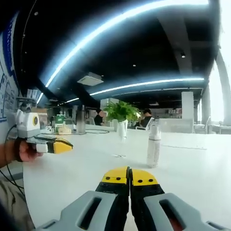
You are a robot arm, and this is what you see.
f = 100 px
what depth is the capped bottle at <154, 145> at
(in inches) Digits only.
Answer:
9.8
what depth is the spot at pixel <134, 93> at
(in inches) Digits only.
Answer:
213.9
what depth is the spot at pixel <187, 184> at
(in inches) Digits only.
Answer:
5.2
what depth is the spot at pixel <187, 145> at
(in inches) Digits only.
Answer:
16.5
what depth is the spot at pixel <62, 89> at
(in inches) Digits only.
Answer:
199.1
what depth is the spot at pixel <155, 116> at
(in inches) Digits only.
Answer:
207.6
